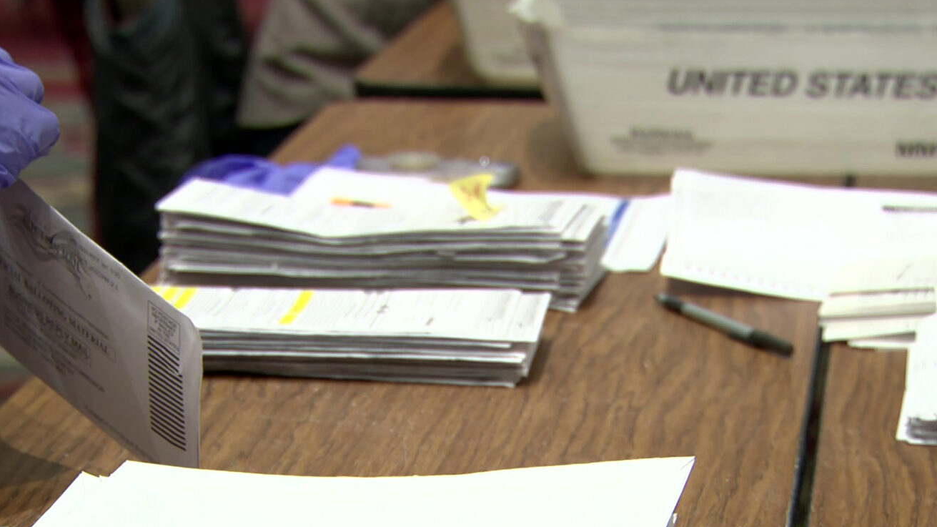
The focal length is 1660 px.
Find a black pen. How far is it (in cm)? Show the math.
Location: (726, 325)
Endpoints: (655, 297), (791, 352)
Apparent span = √((791 - 655)² + (352 - 297)²) = 147 px
Actual span ≈ 9.5 cm
Distance = focal length × actual span / apparent span = 1660 × 9.5 / 147 = 107.3 cm
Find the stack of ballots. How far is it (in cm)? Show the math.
Location: (381, 237)
Endpoints: (160, 231), (601, 244)
Apparent span = √((601 - 160)² + (244 - 231)²) = 441 px
Actual span ≈ 29.9 cm
Distance = focal length × actual span / apparent span = 1660 × 29.9 / 441 = 112.5 cm
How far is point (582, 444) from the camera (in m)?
0.964
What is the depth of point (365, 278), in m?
1.116
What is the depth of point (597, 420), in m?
0.988
